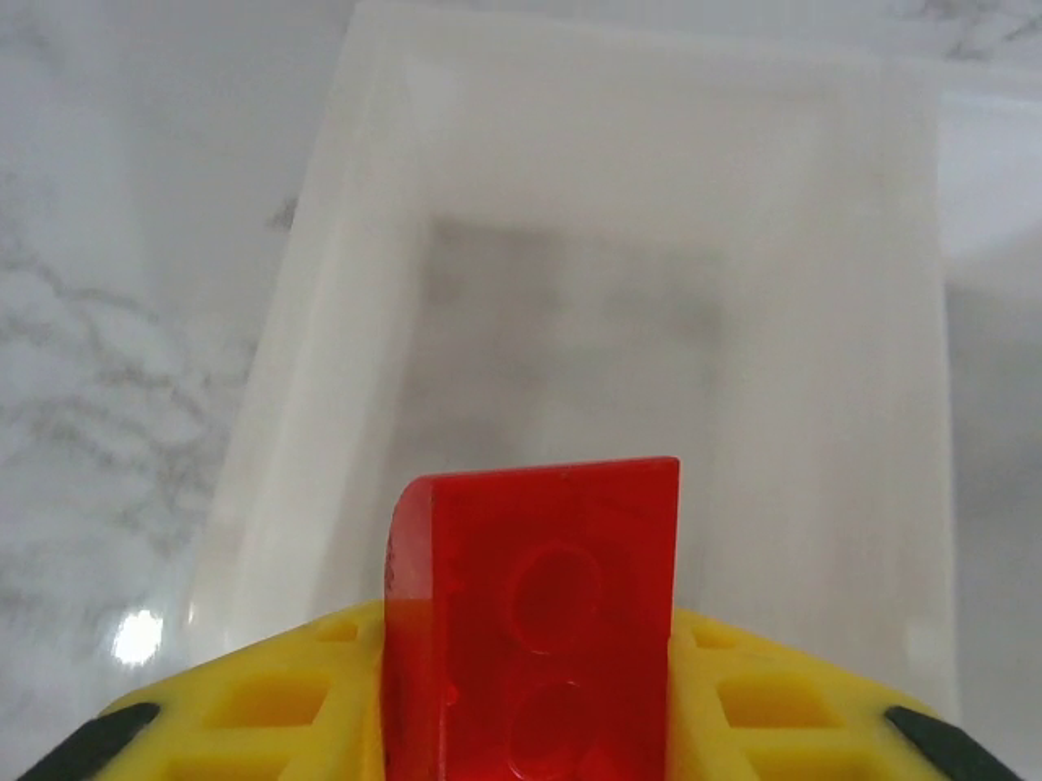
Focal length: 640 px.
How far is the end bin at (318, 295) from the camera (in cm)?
12.2
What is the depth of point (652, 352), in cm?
20.3
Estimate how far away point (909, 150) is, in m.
0.132
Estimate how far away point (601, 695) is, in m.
0.071
